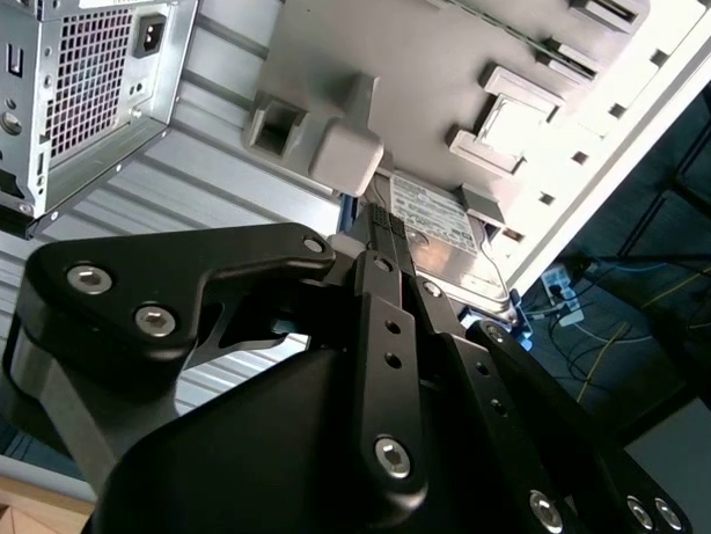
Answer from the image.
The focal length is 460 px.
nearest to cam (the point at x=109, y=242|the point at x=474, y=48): point at x=109, y=242
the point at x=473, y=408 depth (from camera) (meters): 0.083
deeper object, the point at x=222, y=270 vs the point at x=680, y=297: point at x=680, y=297
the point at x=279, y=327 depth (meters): 0.110
